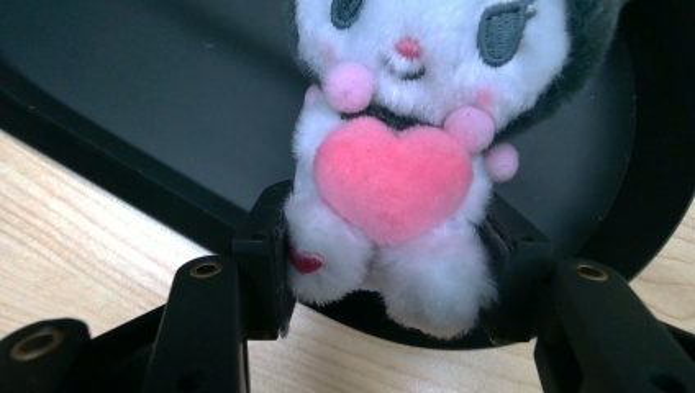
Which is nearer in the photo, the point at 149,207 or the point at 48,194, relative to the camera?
the point at 149,207

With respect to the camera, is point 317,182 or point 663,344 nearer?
point 663,344

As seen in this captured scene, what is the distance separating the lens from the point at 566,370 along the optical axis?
0.201 ft

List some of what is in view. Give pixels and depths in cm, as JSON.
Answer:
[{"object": "plush toy", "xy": [392, 176], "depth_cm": 6.4}, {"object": "black oval tray", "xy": [156, 105], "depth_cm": 13.9}]

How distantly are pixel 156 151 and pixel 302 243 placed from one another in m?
0.095

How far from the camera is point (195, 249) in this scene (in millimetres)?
141

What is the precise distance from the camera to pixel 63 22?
0.457 feet

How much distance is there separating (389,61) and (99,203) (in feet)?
0.443

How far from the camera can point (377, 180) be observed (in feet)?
0.211

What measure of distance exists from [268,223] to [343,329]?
3.10 inches

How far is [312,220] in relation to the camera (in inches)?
2.92

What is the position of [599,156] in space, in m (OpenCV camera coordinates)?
(0.095, -0.015, 0.133)

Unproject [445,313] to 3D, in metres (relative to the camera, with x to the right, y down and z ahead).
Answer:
(0.019, 0.023, 0.069)

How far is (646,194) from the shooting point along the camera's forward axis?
0.388 feet

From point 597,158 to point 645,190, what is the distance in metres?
0.020

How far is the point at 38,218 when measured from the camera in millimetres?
143

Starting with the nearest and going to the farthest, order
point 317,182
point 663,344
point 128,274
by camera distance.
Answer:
1. point 663,344
2. point 317,182
3. point 128,274

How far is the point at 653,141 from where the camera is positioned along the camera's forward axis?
4.81 inches
